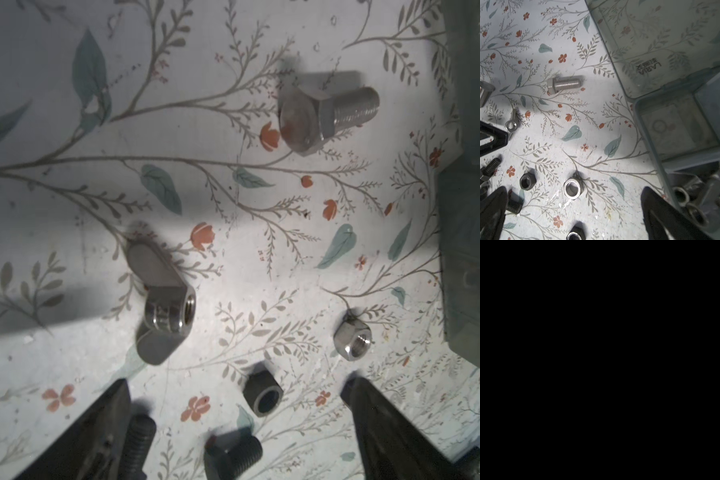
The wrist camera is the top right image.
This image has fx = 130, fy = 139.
The distance between the lens and the silver nut at x=573, y=189 is 0.179 meters.
In camera coordinates, the containers at x=701, y=199 have a depth of 0.134 meters.
The surface at x=685, y=173 lies at roughly 0.148 meters from the camera.
